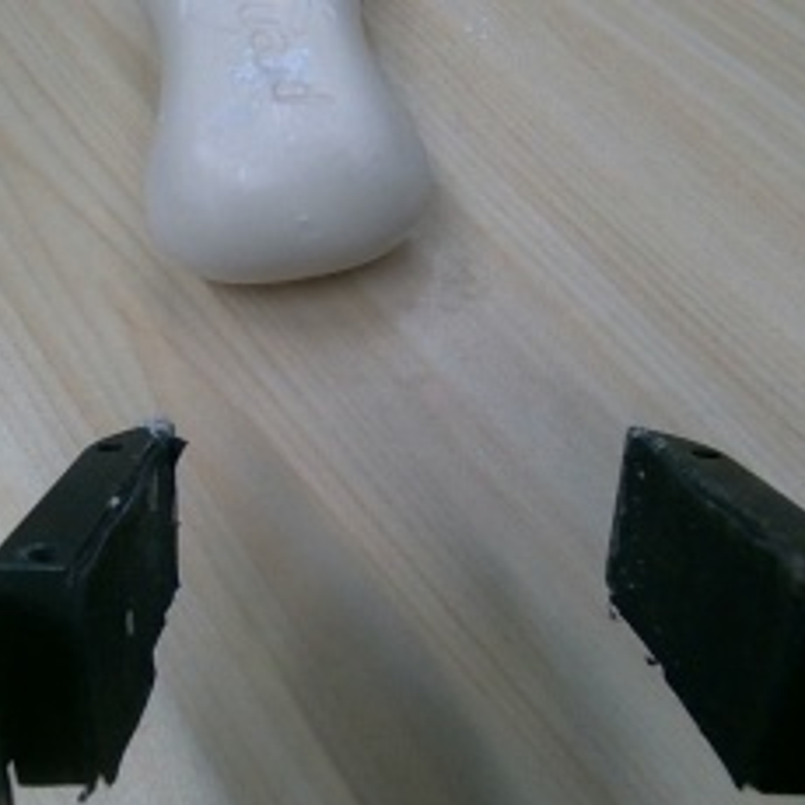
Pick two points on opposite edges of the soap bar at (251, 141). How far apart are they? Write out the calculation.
Actual span ≈ 4.7 cm
Endpoints: (152, 141), (421, 141)
Apparent span = 421 − 152 = 269 px
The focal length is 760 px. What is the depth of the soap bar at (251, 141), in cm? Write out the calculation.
Distance = focal length × actual span / apparent span = 760 × 4.7 / 269 = 13.3 cm
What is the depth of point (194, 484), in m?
0.14
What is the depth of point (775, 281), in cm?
14.9
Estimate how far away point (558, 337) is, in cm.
14.7
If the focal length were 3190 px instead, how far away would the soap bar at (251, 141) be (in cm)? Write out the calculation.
Distance = focal length × actual span / apparent span = 3190 × 4.7 / 269 = 55.7 cm
